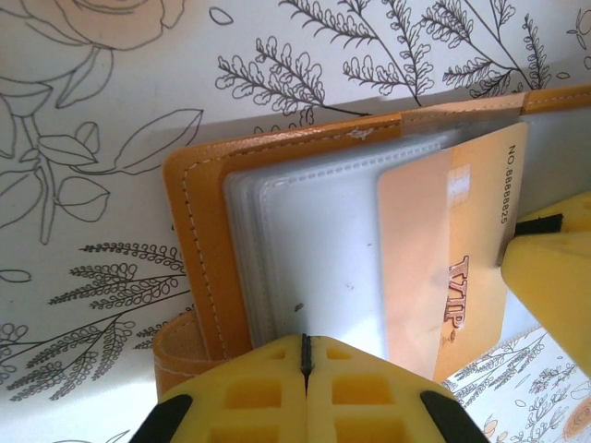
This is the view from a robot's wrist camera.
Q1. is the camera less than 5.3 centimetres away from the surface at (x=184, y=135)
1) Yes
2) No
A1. 2)

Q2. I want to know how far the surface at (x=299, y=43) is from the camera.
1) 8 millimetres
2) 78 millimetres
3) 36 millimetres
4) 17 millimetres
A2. 2)

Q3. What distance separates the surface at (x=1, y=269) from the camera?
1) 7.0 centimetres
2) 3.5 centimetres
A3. 1)

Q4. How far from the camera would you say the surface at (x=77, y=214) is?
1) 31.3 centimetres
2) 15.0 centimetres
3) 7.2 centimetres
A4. 3)

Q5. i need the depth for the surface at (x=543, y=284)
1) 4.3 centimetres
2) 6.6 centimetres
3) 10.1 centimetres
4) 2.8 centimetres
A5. 3)

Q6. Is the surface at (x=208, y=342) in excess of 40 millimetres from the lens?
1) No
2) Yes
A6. 2)

